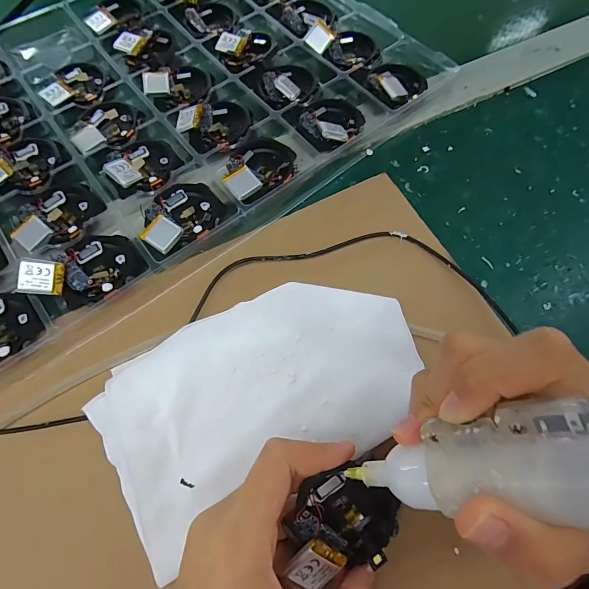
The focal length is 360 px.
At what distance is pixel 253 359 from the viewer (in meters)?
0.222

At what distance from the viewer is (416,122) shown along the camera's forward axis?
301 mm

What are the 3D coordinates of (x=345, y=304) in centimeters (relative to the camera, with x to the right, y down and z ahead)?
(3.3, 0.6, 23.1)

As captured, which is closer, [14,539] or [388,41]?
[14,539]

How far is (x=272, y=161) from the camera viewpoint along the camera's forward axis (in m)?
0.281

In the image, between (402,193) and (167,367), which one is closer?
(167,367)

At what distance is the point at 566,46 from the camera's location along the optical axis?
1.078 feet

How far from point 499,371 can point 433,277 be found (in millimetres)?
134

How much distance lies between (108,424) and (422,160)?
0.292 metres

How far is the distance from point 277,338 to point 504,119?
10.62 inches

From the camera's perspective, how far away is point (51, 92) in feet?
0.982

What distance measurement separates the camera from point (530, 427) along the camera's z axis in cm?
11.3

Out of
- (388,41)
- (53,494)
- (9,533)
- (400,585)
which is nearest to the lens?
(400,585)

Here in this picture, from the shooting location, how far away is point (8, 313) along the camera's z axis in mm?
233

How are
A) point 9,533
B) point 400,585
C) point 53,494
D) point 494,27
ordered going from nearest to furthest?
point 400,585 < point 9,533 < point 53,494 < point 494,27

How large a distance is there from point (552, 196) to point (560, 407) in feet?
0.764

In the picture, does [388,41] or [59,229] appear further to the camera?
[388,41]

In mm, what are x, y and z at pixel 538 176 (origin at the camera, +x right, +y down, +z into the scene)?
(192, -93, 282)

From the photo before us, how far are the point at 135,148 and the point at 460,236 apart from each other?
0.260 meters

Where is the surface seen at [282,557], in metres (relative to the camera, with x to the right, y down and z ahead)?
(-0.006, 0.131, 0.177)

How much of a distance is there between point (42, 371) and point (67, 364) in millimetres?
14

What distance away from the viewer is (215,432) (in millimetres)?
209

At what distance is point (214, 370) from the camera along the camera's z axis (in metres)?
0.219
